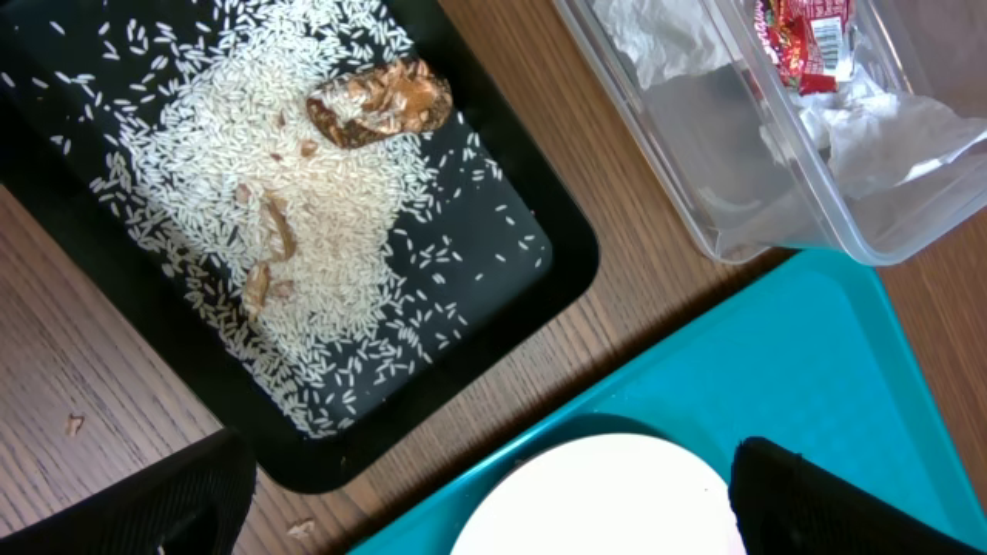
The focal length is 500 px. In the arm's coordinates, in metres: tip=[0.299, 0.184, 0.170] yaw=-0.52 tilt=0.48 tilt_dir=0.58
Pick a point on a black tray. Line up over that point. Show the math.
Black tray: pixel (313, 464)
Going straight down, the gripper lands at: (418, 332)
Offset right in the image ≈ -0.051 m
Offset up in the image ≈ -0.062 m
Image right, in the arm's axes = (cos(yaw), sin(yaw)) = (cos(-0.52), sin(-0.52)) = (0.868, -0.497)
Image up, in the arm's axes = (-sin(yaw), cos(yaw)) = (0.497, 0.868)
Move = offset right · image right + offset up · image up = -0.051 · (0.868, -0.497) + (-0.062) · (0.497, 0.868) = (-0.075, -0.028) m
New position = tip + move = (0.299, 0.184) + (-0.075, -0.028) = (0.224, 0.156) m
Distance to move = √((-0.075)² + (-0.028)²) = 0.080 m
Already lined up (within 0.02 m)? 0.080 ≥ 0.02, so no
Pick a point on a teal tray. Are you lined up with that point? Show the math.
Teal tray: pixel (790, 369)
Going straight down, the gripper lands at: (418, 332)
Offset right in the image ≈ 0.235 m
Offset up in the image ≈ -0.029 m
Image right, in the arm's axes = (cos(yaw), sin(yaw)) = (cos(-0.52), sin(-0.52)) = (0.868, -0.497)
Image up, in the arm's axes = (-sin(yaw), cos(yaw)) = (0.497, 0.868)
Move = offset right · image right + offset up · image up = 0.235 · (0.868, -0.497) + (-0.029) · (0.497, 0.868) = (0.190, -0.142) m
New position = tip + move = (0.299, 0.184) + (0.190, -0.142) = (0.489, 0.042) m
Distance to move = √(0.190² + (-0.142)²) = 0.237 m
Lined up (within 0.02 m)? 0.237 ≥ 0.02, so no
